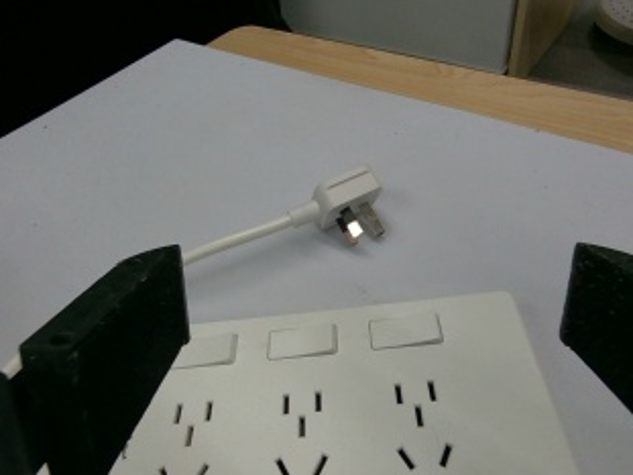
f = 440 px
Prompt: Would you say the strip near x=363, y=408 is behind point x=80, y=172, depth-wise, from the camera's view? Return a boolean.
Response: false

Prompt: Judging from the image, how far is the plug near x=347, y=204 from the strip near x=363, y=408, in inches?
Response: around 4.4in

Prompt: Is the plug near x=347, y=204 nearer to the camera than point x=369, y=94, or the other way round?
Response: the plug near x=347, y=204

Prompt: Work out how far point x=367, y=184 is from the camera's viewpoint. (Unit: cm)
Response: around 24.1cm

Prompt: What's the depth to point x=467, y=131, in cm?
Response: around 30.8cm

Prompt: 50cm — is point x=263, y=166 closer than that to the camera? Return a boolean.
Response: true

